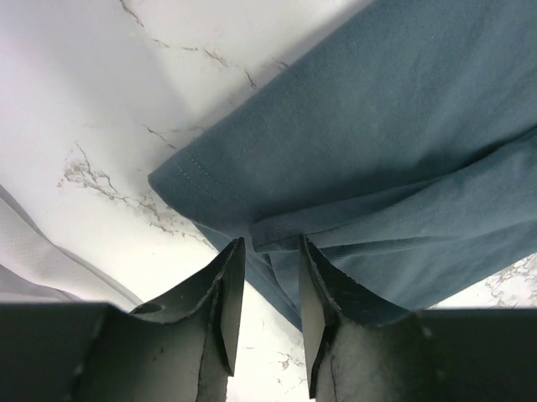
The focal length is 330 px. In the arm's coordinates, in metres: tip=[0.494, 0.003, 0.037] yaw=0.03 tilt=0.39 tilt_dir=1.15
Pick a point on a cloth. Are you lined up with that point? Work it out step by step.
Cloth: at (388, 148)
Spot straight below the gripper: (265, 230)
Error right in the picture ≈ 0.062 m
Error up in the picture ≈ 0.034 m
Picture right, in the arm's axes = (cos(yaw), sin(yaw)) = (cos(0.03), sin(0.03)) = (1.000, 0.030)
Picture up, in the arm's axes = (-sin(yaw), cos(yaw)) = (-0.030, 1.000)
Move = error right × picture right + error up × picture up = 0.062 × (1.000, 0.030) + 0.034 × (-0.030, 1.000) = (0.061, 0.036) m
Goal = tip + move = (0.494, 0.003) + (0.061, 0.036) = (0.555, 0.039) m
Length of the move = √(0.061² + 0.036²) = 0.071 m
Lined up (within 0.02 m)? 0.071 ≥ 0.02, so no
